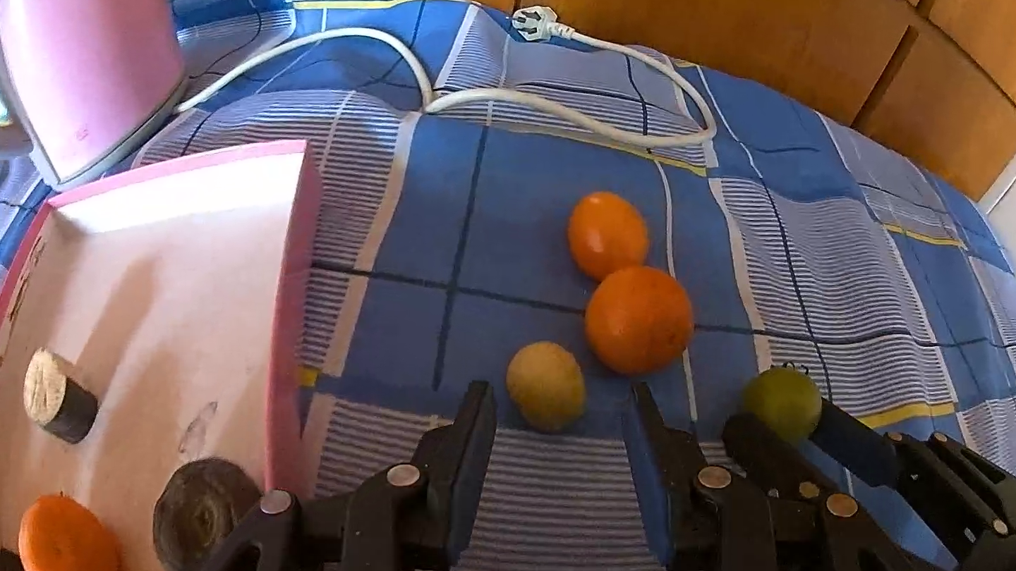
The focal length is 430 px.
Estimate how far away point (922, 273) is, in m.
0.249
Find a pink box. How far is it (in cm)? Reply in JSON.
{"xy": [288, 282], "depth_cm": 11.7}
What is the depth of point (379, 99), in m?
0.203
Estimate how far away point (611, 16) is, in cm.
32.5
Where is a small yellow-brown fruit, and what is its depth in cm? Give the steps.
Position in the image: (547, 385)
Endpoints: (523, 347), (572, 423)
Size in the image = √((572 − 523)² + (423 − 347)²) = 90 px
Actual size ≈ 2.9 cm
Depth = focal length × actual size / size in the image = 430 × 2.9 / 90 = 13.9 cm
